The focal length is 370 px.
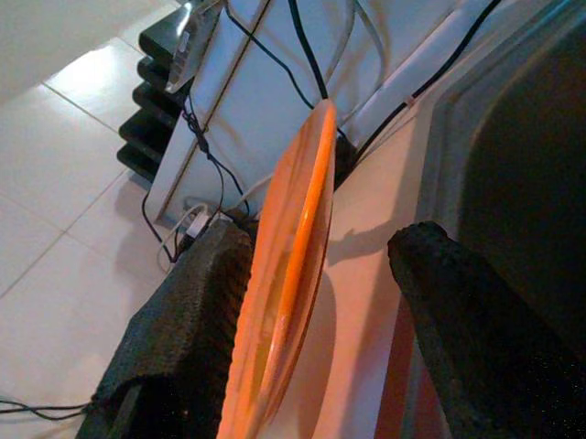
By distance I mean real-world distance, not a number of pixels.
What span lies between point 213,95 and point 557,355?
0.515 meters

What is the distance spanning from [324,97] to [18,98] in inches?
32.61

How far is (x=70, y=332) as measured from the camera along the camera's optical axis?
0.700m

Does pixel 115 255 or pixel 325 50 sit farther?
pixel 115 255

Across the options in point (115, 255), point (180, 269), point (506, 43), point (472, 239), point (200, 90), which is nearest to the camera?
point (180, 269)

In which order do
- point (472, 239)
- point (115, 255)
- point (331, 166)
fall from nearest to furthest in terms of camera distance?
point (331, 166)
point (472, 239)
point (115, 255)

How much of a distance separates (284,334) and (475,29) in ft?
1.220

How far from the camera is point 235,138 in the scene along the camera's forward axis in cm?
57.5

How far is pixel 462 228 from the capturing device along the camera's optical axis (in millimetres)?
232

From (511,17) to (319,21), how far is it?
0.184 meters

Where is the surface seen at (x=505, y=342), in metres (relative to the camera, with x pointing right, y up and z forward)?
(0.037, -0.022, 0.063)

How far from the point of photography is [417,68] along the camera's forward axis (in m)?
0.399

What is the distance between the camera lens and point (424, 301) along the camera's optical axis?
7.9 cm

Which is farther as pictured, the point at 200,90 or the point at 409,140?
the point at 200,90

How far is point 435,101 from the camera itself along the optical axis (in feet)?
1.209

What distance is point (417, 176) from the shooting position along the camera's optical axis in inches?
12.29

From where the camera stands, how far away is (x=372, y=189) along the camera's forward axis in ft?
1.256

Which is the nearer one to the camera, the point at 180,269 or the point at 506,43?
the point at 180,269

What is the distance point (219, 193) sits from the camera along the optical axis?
703mm

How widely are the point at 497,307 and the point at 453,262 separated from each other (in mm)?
13

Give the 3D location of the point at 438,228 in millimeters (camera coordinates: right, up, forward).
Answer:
(39, -3, 98)

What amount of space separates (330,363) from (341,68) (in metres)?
0.333

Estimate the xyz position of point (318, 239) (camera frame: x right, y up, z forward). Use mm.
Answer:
(8, -8, 121)
